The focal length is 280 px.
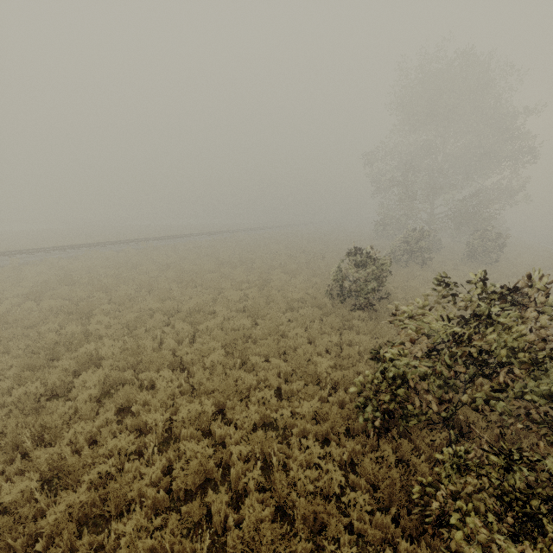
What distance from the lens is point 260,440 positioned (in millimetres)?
5320

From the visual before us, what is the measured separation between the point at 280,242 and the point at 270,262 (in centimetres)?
1114

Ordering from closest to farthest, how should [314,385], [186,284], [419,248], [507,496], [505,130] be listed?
[507,496] < [314,385] < [186,284] < [419,248] < [505,130]

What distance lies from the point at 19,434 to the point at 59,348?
3629 millimetres

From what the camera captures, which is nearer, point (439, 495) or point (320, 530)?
point (439, 495)

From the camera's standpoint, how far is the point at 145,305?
39.2 feet

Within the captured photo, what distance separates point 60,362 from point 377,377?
8.33 meters

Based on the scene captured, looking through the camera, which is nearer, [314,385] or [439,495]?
[439,495]

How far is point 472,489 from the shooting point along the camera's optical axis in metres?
3.07

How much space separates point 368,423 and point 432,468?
152 cm

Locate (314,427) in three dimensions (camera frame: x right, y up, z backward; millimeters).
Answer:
(809, -3174, -5820)

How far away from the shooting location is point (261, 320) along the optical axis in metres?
10.8

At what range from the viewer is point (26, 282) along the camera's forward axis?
48.7 ft

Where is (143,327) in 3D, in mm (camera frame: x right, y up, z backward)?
(-4823, -1870, -10055)

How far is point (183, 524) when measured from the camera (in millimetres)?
3922

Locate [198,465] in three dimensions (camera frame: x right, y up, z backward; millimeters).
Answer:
(-1344, -3246, -4754)

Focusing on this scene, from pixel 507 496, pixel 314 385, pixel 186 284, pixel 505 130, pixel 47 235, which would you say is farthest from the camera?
pixel 47 235

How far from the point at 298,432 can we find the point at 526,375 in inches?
162

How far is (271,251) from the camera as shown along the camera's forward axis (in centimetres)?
2662

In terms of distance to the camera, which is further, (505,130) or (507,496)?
(505,130)

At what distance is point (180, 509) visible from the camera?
14.8 feet
